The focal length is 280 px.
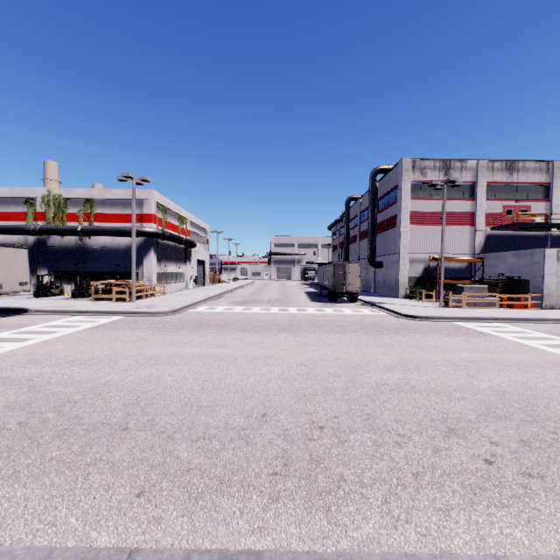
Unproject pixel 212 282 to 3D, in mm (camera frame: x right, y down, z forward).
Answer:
(-13540, 437, 55906)

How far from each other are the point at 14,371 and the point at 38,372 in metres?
0.70

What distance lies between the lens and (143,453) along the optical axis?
14.7ft

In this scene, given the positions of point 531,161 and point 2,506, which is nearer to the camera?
point 2,506

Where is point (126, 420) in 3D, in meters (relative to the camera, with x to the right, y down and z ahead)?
(-2.99, 2.73, 5.45)

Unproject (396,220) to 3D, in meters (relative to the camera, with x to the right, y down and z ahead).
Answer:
(13.08, -6.71, 31.36)

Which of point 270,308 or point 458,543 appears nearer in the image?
point 458,543

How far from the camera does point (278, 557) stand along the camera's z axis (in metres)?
2.81

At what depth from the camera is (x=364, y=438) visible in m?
4.97

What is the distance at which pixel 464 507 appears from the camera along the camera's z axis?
3535 millimetres

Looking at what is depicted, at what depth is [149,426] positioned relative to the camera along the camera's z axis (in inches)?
207

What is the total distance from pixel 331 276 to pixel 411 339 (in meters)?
15.1

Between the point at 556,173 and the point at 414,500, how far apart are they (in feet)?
133

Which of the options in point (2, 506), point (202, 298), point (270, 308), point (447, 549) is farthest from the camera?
point (202, 298)

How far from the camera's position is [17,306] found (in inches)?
750

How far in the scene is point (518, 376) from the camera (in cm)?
816

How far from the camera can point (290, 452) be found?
455 cm

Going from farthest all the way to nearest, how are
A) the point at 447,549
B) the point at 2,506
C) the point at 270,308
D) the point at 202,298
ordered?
the point at 202,298, the point at 270,308, the point at 2,506, the point at 447,549

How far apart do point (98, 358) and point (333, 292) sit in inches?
839

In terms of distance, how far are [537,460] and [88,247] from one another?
1384 inches

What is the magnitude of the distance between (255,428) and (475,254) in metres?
32.9

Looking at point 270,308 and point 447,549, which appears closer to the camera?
point 447,549

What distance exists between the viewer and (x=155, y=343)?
11172mm
